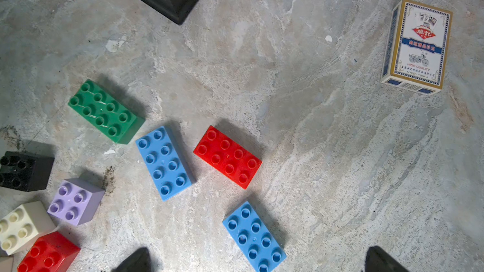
If the light blue brick at (x=263, y=251) were turned to face the green brick at (x=106, y=113), would it be facing to the right or left in the photo?
Answer:
left
Suppose the green brick at (x=106, y=113) gets flicked horizontally so it leaves the picture as soon as possible. Does it go left or right?
Answer:
left
